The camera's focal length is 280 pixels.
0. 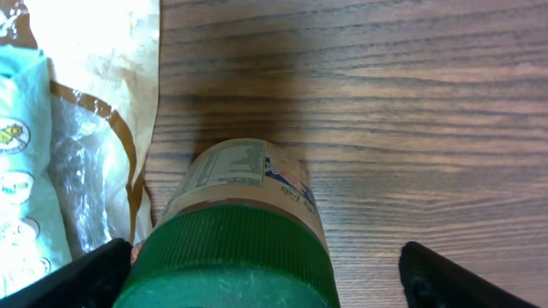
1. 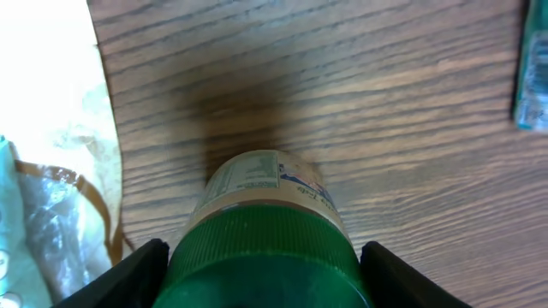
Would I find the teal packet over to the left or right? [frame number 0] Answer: Left
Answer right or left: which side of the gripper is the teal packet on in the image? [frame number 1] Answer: Right
